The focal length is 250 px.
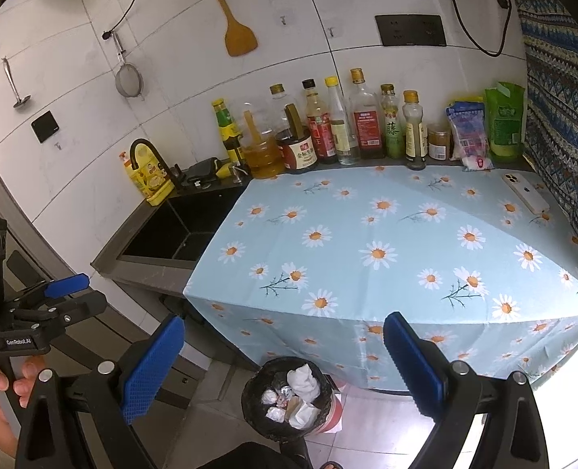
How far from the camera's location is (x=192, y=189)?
0.861 m

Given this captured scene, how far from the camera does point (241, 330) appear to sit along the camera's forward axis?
0.548m

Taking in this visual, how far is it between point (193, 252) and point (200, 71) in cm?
65.4

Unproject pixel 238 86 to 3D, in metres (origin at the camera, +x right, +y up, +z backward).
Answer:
(-0.147, 0.448, -0.635)

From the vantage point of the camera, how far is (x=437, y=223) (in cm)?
40.9

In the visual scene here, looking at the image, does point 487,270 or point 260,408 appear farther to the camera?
point 260,408

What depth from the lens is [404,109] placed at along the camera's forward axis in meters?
0.471

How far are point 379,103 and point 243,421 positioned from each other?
1375 mm

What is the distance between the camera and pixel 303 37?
1.604 feet

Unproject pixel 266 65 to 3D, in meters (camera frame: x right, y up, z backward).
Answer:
(-0.060, 0.474, -0.574)

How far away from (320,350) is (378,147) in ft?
1.730

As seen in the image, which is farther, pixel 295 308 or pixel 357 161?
pixel 357 161

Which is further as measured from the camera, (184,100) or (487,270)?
(184,100)

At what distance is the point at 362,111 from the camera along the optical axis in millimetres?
551

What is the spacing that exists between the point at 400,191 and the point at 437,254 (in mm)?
191

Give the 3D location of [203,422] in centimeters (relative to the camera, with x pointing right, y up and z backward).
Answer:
(-44.2, -97.0, -95.1)

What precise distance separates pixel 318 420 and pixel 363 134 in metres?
0.749

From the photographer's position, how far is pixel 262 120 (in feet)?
2.077

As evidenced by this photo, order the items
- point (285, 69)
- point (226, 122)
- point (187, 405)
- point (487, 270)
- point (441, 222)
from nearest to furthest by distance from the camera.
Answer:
point (487, 270), point (441, 222), point (285, 69), point (226, 122), point (187, 405)

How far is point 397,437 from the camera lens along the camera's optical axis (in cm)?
70.9

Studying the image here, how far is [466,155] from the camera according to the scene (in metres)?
0.478

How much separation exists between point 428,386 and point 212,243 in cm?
55.5

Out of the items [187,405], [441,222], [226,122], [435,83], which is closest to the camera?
[441,222]
